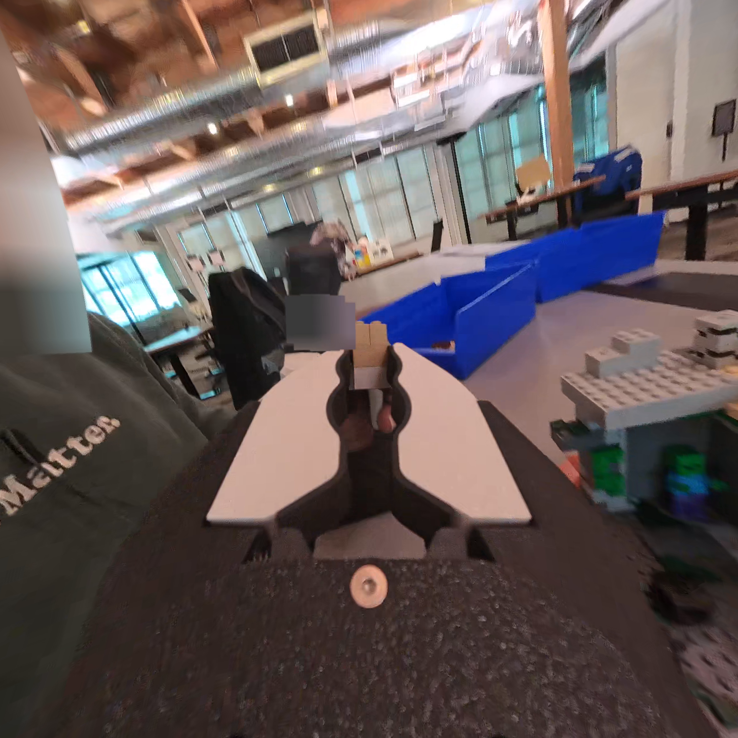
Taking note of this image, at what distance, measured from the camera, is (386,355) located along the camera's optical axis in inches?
5.54

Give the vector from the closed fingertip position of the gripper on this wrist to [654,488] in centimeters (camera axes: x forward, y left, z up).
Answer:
(5.5, -18.3, -8.6)

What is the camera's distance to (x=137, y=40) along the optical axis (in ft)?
9.792

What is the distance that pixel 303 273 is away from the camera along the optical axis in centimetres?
26.6

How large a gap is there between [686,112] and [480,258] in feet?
16.002

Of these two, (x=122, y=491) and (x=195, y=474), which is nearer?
(x=195, y=474)

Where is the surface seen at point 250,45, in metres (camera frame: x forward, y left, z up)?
(2.720, 1.038, 2.842)

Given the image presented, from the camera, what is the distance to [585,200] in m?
3.491

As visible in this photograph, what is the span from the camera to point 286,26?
2704 mm

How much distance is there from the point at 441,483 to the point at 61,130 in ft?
15.469

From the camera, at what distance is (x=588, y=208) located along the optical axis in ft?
11.592

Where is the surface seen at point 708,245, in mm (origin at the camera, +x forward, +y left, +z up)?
(2963, -3254, 1186)

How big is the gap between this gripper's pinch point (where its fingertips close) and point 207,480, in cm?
8.9

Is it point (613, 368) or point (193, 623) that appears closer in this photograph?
point (193, 623)

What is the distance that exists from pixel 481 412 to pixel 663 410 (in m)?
0.137

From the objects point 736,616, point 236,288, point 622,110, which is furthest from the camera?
point 622,110

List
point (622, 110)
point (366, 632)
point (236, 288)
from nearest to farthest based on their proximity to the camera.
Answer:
point (366, 632) < point (236, 288) < point (622, 110)

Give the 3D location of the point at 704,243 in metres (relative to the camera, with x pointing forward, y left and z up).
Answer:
(1.902, -2.062, 0.771)

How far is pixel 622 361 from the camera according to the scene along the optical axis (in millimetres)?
184

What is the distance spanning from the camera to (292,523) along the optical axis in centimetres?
6.5

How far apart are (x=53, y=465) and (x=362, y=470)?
0.221m

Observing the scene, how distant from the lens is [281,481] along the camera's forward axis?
7.0cm

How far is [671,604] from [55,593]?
0.299 metres

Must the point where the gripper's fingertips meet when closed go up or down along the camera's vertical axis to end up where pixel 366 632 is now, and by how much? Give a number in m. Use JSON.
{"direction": "down", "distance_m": 0.047}

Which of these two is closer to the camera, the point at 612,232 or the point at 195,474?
the point at 195,474

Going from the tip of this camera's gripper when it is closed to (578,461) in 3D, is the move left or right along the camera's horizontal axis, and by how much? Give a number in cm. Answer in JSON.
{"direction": "right", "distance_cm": 14.7}

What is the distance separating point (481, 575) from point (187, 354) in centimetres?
541.1
